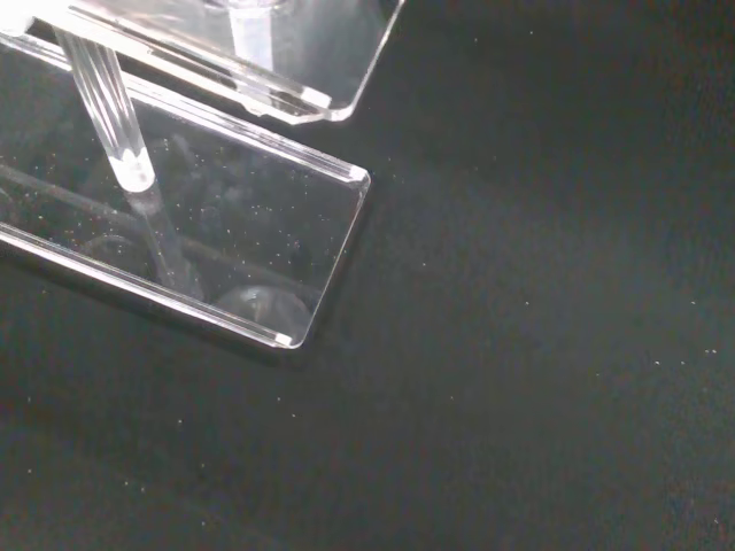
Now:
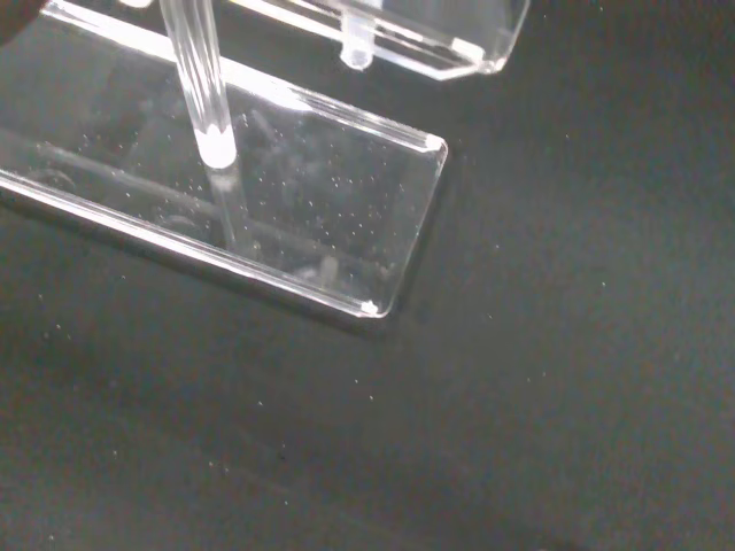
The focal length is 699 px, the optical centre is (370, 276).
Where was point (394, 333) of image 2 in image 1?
[308, 364]
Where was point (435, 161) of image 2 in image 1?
[358, 191]
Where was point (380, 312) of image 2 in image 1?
[294, 343]
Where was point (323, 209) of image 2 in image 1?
[241, 237]
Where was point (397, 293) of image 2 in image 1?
[315, 319]
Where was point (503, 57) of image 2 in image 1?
[351, 106]
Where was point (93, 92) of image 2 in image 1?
[13, 113]
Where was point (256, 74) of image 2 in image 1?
[182, 99]
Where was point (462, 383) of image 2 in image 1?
[374, 416]
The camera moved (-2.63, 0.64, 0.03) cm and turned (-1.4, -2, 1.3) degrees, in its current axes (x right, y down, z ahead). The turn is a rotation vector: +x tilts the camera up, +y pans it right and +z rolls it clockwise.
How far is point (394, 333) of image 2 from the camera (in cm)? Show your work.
Same point in image 1: (308, 364)
Lens distortion: small
Without the rotation = (308, 364) rotated by (1.4, 2, -1.3) degrees = (334, 348)
Parallax in x = 334 - 394 = -60 px
Pixels from centre = 334 - 370 = -36 px
Depth = (focal length * move right - pixels from centre * move ahead) / parallax = (699 * (-2.63) - (-36) * 0.03) / (-60) = (-1838.37 - (-1.08)) / (-60) = -1837.29 / (-60) = 30.6 cm
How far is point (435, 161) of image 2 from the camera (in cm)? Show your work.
Same point in image 1: (358, 191)
Lens distortion: small
Without the rotation = (358, 191) rotated by (1.4, 2, -1.3) degrees = (380, 174)
Parallax in x = 380 - 435 = -55 px
Pixels from centre = 380 - 370 = 10 px
Depth = (focal length * move right - pixels from centre * move ahead) / parallax = (699 * (-2.63) - 10 * 0.03) / (-55) = (-1838.37 - 0.3) / (-55) = -1838.67 / (-55) = 33.4 cm
